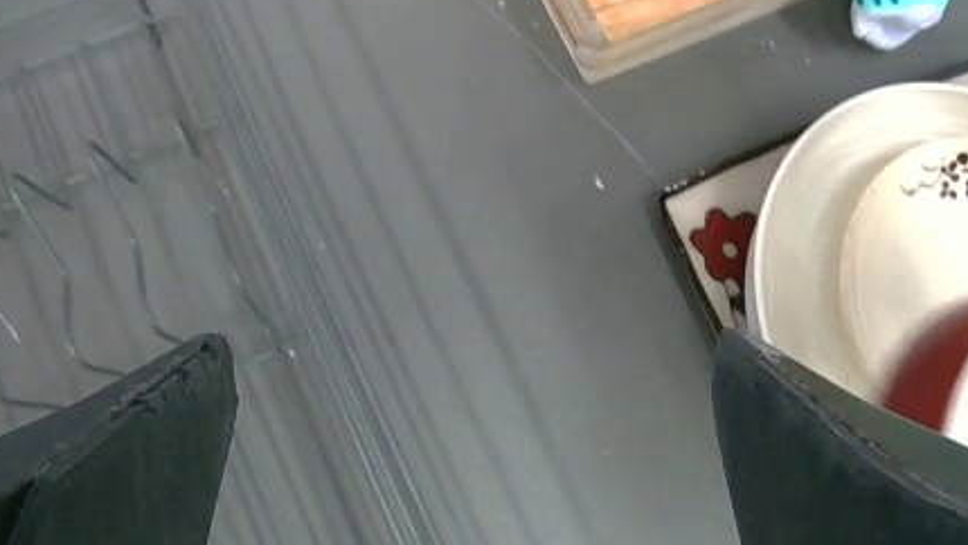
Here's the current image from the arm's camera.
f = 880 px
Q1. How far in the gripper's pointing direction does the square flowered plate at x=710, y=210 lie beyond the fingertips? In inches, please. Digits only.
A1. 7.9

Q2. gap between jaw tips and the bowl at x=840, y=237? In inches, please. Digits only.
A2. 11.2

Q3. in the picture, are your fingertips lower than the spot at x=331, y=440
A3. no

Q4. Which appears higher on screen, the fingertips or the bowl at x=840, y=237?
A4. the bowl at x=840, y=237

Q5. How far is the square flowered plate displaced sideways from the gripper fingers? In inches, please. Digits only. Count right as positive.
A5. +4.5

